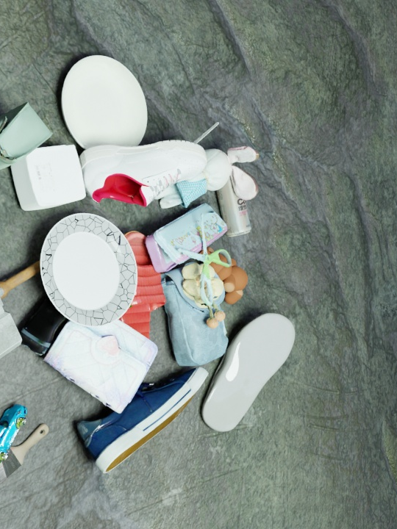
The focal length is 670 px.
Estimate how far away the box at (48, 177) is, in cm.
111.8
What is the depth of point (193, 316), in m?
1.200
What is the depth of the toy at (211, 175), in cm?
129.7
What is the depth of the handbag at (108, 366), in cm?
111.8
